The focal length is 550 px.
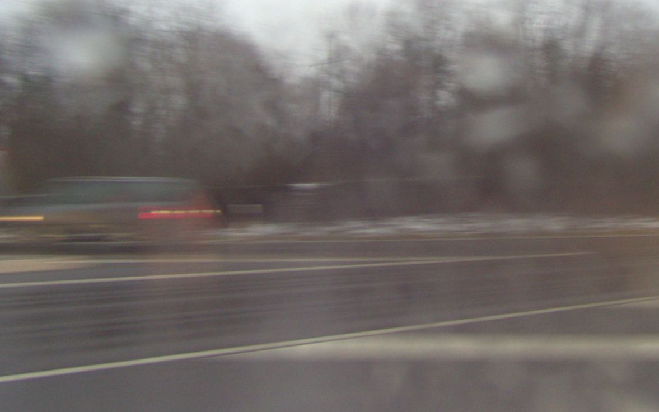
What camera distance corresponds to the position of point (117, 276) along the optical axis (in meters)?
8.71

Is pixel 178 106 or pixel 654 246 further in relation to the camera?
pixel 654 246

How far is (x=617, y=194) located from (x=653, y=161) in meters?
2.29

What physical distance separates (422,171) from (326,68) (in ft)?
53.1

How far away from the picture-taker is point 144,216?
1315 cm

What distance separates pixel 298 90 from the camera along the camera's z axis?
838 inches

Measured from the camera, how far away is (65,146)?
21.4 metres

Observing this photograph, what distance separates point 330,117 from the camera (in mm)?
21268

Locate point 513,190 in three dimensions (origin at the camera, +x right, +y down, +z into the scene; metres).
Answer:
(7.99, -0.64, 23.32)

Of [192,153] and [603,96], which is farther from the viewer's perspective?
[603,96]

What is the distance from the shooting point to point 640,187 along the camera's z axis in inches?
979

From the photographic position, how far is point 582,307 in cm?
671

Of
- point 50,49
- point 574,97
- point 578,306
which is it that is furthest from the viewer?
point 574,97

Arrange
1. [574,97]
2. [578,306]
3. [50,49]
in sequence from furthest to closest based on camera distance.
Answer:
[574,97] > [50,49] > [578,306]

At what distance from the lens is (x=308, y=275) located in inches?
373

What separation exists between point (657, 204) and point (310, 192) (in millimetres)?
15749

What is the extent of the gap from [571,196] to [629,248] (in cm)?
381

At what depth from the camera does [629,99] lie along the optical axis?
2475cm

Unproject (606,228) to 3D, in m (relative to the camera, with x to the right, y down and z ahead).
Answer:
(10.25, 0.81, 19.76)

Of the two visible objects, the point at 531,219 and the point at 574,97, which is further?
the point at 574,97

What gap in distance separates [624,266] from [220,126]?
18.4m

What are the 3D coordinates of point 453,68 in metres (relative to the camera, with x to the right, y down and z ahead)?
(5.28, -5.62, 22.86)

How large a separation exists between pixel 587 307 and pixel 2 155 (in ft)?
57.1
